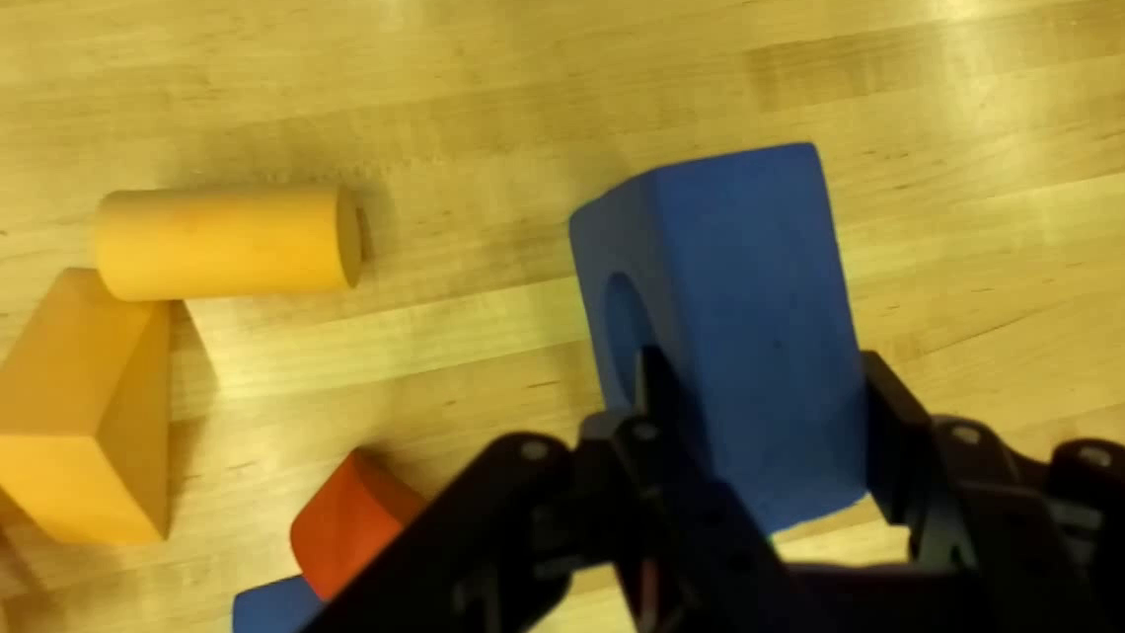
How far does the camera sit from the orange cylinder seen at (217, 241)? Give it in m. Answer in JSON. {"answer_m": 0.236}
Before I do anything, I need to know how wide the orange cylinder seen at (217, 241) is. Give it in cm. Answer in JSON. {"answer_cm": 3.5}
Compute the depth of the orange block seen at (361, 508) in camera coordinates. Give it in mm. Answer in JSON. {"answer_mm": 255}
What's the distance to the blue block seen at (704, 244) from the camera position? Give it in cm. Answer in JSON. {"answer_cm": 14.1}
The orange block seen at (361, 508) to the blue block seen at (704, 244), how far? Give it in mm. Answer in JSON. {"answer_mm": 178}
